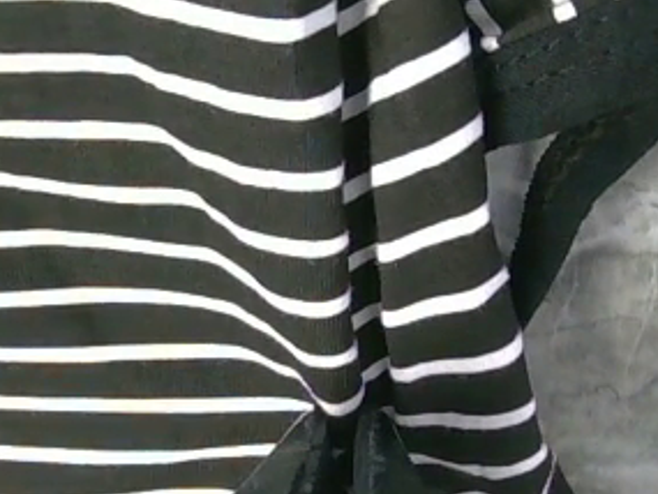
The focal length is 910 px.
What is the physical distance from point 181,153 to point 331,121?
27mm

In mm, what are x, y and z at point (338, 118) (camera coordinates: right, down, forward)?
(1, -15, 112)

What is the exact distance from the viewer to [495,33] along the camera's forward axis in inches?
4.44

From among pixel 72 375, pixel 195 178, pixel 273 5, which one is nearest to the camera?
pixel 273 5

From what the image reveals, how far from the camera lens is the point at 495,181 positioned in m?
0.123

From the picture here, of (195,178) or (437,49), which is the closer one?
(437,49)

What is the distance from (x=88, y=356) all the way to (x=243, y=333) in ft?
0.098

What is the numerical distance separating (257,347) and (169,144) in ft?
0.110

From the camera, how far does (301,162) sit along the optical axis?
11.3cm

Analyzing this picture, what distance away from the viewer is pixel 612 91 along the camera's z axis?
108 millimetres

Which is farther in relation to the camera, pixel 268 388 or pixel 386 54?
pixel 268 388

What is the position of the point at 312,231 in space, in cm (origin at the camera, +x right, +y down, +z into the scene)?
(-0.2, -0.2, 11.7)

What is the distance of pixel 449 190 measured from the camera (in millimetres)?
113

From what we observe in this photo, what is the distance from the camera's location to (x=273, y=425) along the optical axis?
0.145 metres

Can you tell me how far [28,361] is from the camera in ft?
0.511

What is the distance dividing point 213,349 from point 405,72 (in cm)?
5.8

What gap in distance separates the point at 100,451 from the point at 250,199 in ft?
0.214

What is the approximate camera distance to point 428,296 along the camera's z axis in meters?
0.119

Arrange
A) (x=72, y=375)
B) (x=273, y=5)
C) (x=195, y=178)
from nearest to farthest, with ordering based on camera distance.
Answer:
(x=273, y=5) < (x=195, y=178) < (x=72, y=375)

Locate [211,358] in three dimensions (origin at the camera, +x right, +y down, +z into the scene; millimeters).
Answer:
(-19, 18, 146)

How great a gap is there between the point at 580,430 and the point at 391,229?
48 mm

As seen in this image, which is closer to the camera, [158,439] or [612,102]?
[612,102]

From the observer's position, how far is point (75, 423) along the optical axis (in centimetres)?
15.9
